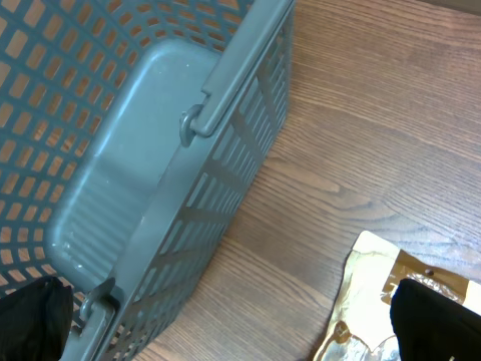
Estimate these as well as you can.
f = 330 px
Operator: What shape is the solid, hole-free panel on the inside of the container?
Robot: A rectangle with rounded corners
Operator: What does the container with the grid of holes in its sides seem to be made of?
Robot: It seems to be made of plastic.
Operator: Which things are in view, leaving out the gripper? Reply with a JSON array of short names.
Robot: ["blue-gray basket", "cream and brown packet", "wooden surface"]
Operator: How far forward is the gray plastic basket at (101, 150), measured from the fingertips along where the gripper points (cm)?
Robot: ~37.3 centimetres
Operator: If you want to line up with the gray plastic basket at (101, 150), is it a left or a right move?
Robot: left
